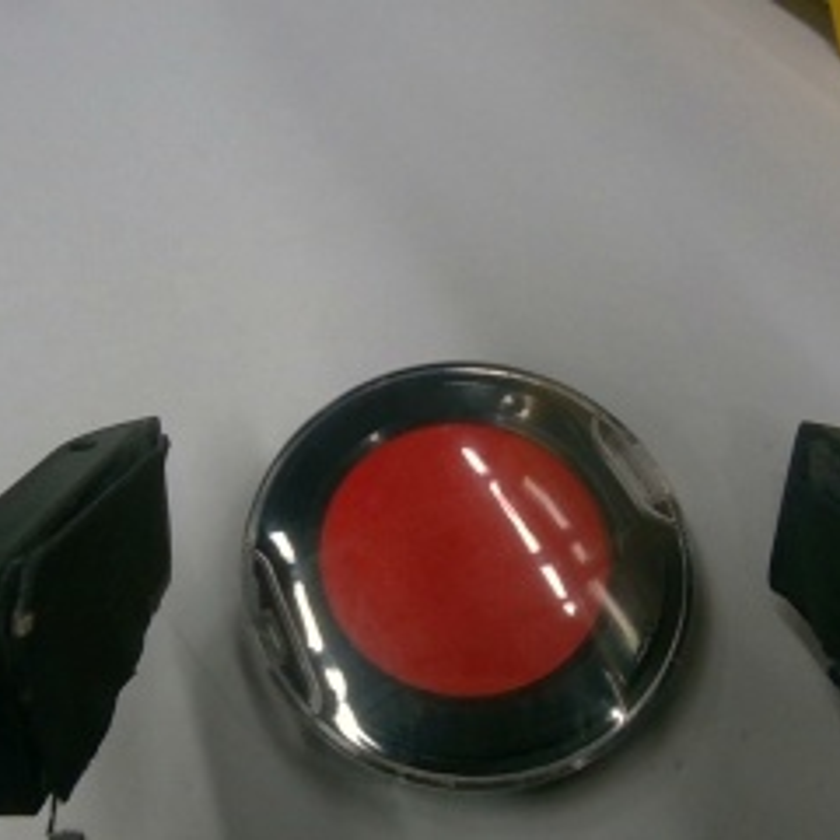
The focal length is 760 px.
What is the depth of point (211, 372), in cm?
13.3
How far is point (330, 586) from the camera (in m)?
0.104
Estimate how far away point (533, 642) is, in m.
0.098
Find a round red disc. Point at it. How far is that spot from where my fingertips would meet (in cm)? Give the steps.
Where the fingertips would meet: pixel (454, 463), depth ≈ 11.2 cm
Round red disc: pixel (463, 551), depth ≈ 10.5 cm
Ahead = object depth - fingertip depth = 10.5 - 11.2 = -0.7 cm
Right of the fingertips ≈ 0.1 cm
Down from the fingertips ≈ 1.2 cm
Straight-line distance = √(ahead² + right² + down²) = √((-0.7)² + 0.1² + 1.2²) = 1.4 cm
